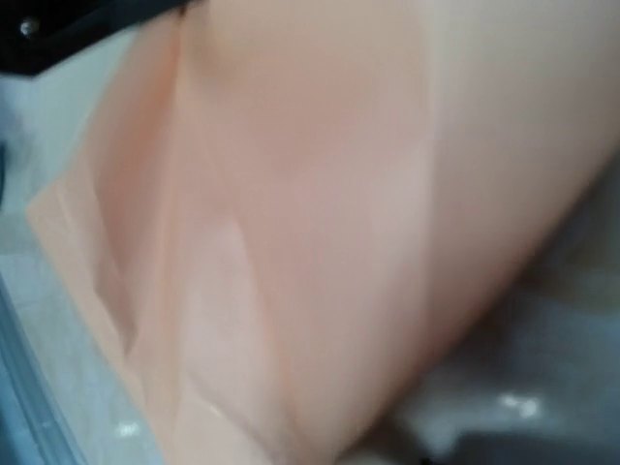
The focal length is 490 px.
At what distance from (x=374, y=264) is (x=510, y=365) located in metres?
0.032

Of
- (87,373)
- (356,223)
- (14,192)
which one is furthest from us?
(14,192)

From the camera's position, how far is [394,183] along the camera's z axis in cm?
8.3

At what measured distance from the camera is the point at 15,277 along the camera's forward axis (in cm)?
33.5

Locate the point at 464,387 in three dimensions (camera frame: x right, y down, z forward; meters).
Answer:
(0.031, 0.030, 0.092)

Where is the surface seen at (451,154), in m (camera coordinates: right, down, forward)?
(0.023, -0.012, 0.076)

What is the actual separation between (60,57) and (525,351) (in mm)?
158

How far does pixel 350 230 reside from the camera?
3.57 inches

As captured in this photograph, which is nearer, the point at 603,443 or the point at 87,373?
the point at 603,443

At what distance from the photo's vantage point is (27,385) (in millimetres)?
327

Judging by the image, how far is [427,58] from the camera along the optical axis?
3.03 inches

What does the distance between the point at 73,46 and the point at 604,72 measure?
14.7 centimetres

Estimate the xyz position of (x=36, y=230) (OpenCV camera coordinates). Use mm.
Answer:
(-168, -2, 286)

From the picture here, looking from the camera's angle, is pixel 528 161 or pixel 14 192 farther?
pixel 14 192

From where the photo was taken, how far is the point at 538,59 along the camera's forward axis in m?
0.067

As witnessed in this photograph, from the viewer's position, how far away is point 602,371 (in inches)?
2.93

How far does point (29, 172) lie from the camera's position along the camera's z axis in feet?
0.967

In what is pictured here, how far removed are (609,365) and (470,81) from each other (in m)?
0.052

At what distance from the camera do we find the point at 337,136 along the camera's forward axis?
0.300 ft

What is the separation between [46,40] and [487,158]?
0.474 ft

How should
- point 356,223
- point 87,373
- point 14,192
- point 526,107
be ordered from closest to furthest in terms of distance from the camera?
point 526,107, point 356,223, point 87,373, point 14,192

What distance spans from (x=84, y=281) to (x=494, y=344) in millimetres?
200

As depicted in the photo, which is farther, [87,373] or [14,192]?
[14,192]
